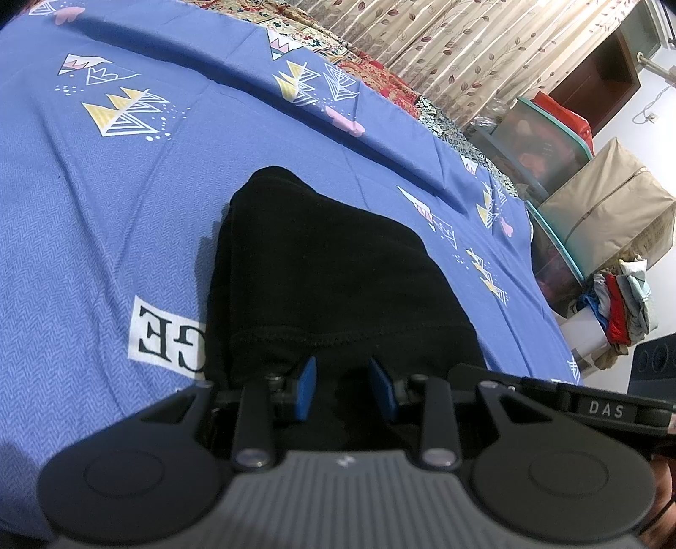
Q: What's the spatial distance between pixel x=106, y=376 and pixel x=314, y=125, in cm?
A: I get 50.2 cm.
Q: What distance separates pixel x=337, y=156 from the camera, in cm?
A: The depth is 46.9 cm.
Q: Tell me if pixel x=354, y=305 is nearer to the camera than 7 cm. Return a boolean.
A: false
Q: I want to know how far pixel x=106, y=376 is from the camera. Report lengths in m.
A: The depth is 0.109 m.
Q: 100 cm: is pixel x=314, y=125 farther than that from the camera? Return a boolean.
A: false
